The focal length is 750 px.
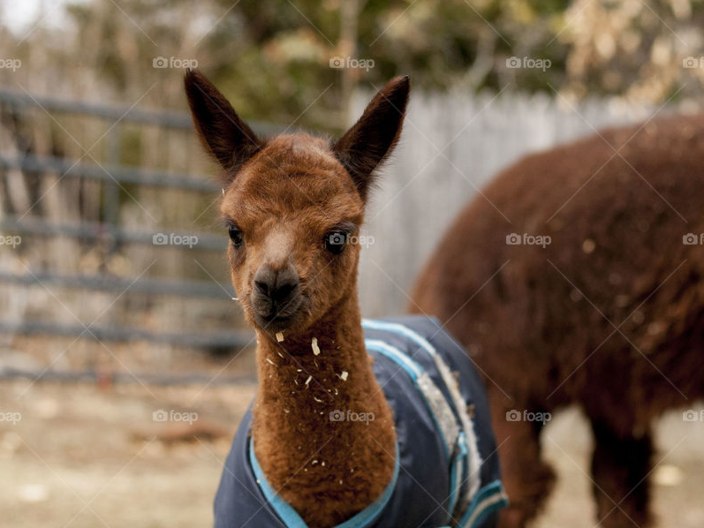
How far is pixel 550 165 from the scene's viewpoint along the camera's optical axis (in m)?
4.33

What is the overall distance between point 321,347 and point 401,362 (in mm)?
578

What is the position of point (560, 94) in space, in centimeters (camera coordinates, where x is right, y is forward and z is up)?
(232, 836, 188)

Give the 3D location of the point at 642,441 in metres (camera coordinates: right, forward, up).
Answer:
(1.64, 4.28, -1.01)

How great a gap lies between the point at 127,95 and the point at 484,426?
861 centimetres

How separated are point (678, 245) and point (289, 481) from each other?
2.50 meters

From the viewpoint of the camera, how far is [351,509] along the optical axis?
232 cm

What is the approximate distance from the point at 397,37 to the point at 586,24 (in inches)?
142

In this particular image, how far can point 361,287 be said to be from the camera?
6767mm

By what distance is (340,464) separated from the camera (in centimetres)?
231

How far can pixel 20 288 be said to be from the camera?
7.80 m

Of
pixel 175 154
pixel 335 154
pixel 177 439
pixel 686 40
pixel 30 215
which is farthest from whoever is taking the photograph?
pixel 686 40

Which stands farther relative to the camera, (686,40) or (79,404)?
(686,40)

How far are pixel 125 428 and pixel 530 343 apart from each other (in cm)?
374

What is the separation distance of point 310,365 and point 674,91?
32.8 ft

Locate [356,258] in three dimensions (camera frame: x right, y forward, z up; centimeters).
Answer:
(1, 256, 2)

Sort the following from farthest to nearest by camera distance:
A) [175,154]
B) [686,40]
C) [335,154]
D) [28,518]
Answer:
[686,40] → [175,154] → [28,518] → [335,154]

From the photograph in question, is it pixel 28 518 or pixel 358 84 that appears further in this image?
pixel 358 84

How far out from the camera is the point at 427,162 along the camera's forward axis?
6.79 meters

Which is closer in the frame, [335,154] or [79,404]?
[335,154]

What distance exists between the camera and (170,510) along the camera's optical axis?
475cm

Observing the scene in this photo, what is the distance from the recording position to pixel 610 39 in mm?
7644

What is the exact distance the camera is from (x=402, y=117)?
101 inches
